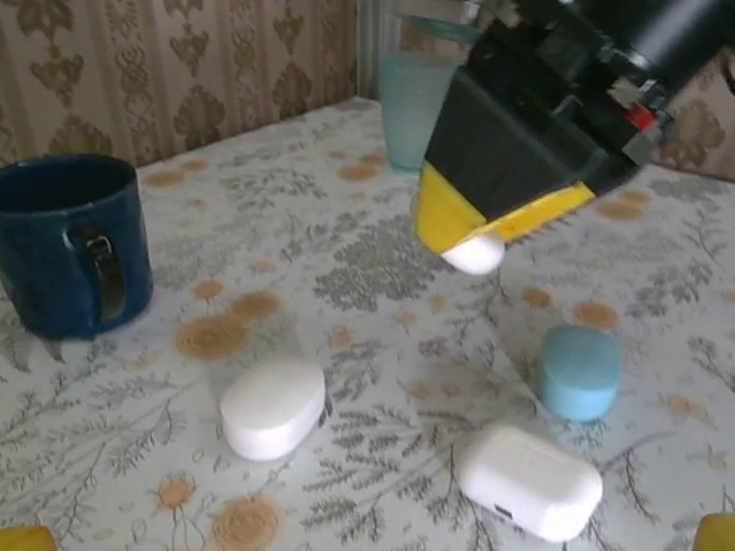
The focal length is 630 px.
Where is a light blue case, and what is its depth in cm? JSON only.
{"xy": [582, 372], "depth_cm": 31.7}
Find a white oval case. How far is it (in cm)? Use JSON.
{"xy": [272, 409], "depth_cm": 29.1}
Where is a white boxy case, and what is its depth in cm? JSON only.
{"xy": [530, 482], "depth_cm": 26.2}
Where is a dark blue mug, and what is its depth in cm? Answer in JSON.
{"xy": [58, 243], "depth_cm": 33.1}
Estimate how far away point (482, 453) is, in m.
0.276
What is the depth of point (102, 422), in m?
0.318
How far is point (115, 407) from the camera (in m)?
0.327
